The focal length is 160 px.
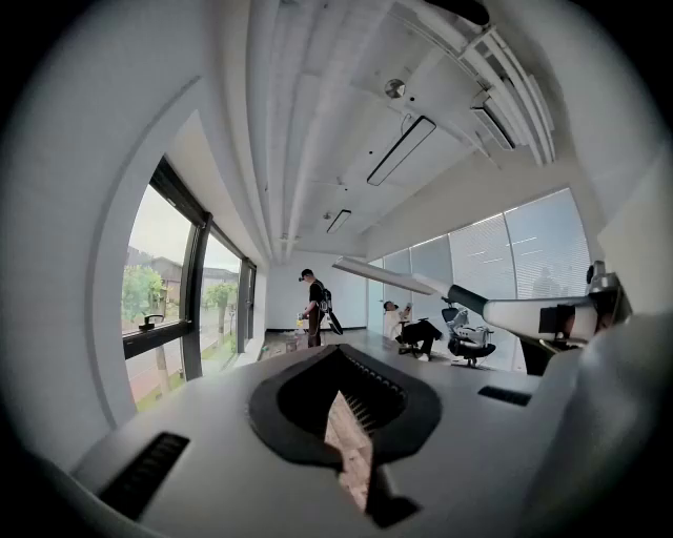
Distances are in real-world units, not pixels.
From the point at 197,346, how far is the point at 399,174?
360.3cm

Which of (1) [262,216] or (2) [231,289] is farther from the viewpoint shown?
(2) [231,289]

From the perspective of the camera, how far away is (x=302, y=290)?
15.159 ft

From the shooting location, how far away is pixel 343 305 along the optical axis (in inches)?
198.23

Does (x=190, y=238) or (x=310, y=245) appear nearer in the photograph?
(x=190, y=238)

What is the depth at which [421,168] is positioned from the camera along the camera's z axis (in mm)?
2337

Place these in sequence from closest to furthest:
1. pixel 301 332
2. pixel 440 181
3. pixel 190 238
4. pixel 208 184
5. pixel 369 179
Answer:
pixel 208 184
pixel 190 238
pixel 369 179
pixel 440 181
pixel 301 332

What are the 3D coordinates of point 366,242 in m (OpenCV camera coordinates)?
(0.992, -0.874, 5.250)

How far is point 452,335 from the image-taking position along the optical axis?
1941 mm

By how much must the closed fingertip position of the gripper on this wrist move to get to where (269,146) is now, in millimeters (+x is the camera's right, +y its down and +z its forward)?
(-394, -751, 625)

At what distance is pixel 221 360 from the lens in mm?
1773

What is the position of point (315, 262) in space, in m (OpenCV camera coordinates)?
(-0.663, -0.183, 4.927)

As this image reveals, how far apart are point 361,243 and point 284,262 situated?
2.634m

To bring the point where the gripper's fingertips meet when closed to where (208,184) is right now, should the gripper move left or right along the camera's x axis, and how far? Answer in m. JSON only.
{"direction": "left", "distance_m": 0.756}

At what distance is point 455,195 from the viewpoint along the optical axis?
2.312 meters

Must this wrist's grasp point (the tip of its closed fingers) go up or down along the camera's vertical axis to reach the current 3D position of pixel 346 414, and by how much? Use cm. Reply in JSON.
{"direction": "down", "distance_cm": 142.4}

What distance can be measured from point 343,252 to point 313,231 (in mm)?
1164

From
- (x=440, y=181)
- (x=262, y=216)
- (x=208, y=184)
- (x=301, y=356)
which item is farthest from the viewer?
(x=440, y=181)

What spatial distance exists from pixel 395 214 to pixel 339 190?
1.703 metres

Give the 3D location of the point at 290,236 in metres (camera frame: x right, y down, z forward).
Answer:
(-0.687, -0.462, 2.270)

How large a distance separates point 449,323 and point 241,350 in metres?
3.449

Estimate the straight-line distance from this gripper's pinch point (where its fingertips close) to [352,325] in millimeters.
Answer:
5282

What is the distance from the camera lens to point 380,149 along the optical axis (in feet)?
6.661

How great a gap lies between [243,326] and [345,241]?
3840 millimetres

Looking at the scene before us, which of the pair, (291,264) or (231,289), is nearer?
(231,289)

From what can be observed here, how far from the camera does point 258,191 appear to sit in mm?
1228

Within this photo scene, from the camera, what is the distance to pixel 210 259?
57.45 inches
